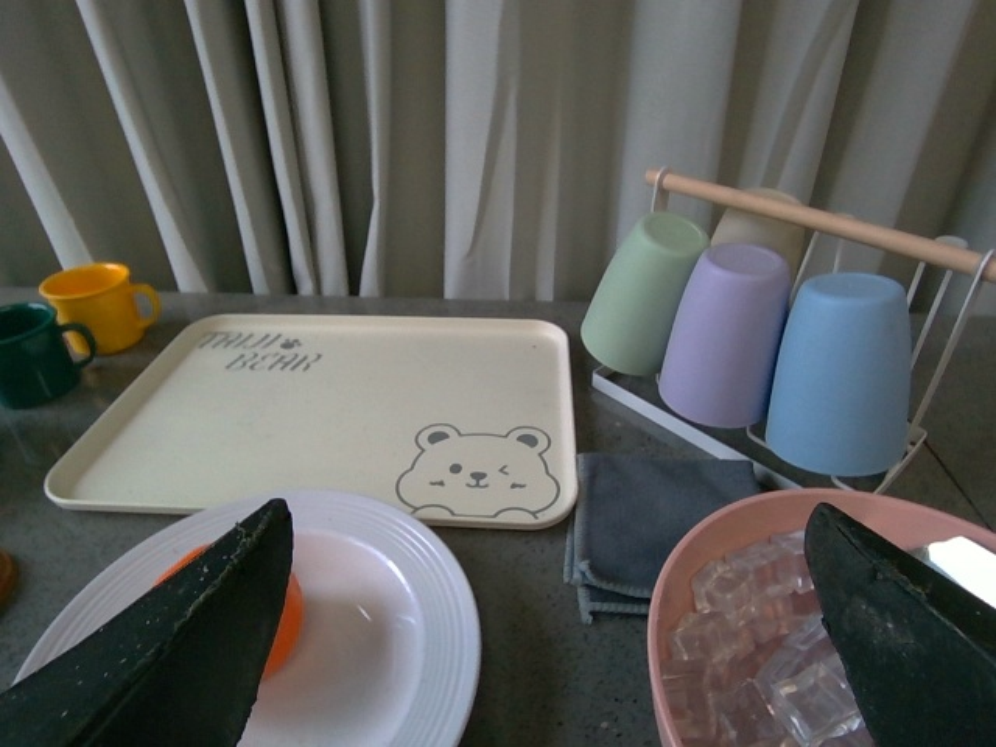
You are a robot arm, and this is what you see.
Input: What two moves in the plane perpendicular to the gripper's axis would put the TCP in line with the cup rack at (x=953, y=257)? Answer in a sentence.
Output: The in-plane displacement from the gripper axis to the cup rack at (x=953, y=257) amounts to 0.259 meters to the right and 0.048 meters down.
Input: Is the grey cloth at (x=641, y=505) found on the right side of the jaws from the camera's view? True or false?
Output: True
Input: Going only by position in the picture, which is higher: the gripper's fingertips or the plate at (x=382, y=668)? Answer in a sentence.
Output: In the picture, the gripper's fingertips appear higher than the plate at (x=382, y=668).
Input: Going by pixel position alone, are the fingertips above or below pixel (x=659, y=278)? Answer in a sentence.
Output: In the picture, the fingertips are below pixel (x=659, y=278).
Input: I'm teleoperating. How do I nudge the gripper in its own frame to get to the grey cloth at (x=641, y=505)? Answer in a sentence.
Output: The TCP reaches the grey cloth at (x=641, y=505) after a tool-frame translation of 0.085 meters to the right, 0.204 meters down and 0.236 meters forward.
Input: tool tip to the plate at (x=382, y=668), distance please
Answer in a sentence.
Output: Right now, the plate at (x=382, y=668) is 0.263 meters from the gripper tips.
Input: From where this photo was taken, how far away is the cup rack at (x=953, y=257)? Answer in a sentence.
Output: The cup rack at (x=953, y=257) has a depth from the camera of 0.361 meters.
